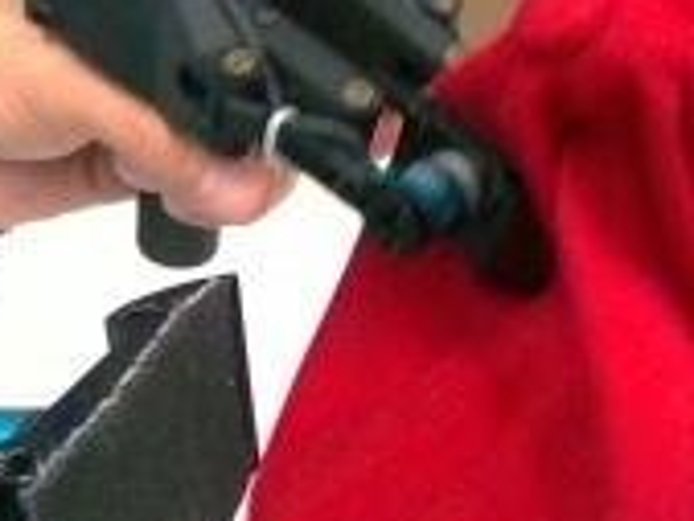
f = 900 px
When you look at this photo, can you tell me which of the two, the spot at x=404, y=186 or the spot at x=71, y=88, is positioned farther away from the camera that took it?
Farther: the spot at x=71, y=88
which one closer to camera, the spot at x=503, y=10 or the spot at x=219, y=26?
The spot at x=219, y=26 is in front.
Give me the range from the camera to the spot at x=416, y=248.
I'd say 16.7cm.
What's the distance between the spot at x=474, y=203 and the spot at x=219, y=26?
I get 5.9cm.
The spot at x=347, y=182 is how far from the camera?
The camera is 17.0cm from the spot at x=347, y=182.
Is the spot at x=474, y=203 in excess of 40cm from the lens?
nope
